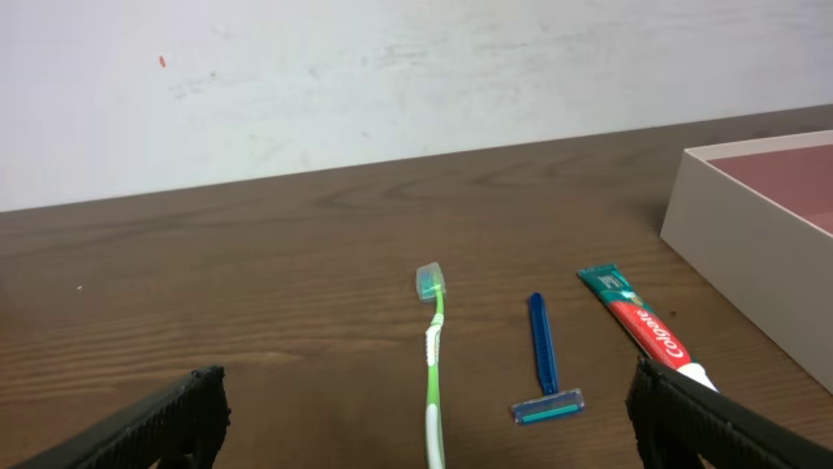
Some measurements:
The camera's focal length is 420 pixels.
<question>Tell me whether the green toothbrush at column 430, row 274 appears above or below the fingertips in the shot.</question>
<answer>above</answer>
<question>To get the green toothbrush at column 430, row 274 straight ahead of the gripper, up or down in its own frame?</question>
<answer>down</answer>
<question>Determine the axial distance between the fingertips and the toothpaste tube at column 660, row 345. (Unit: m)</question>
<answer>0.148</answer>
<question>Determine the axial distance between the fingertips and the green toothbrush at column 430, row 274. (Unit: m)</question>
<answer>0.250</answer>
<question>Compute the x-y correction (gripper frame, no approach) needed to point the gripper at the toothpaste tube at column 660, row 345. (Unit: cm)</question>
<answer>right by 16.1; down by 11.7</answer>
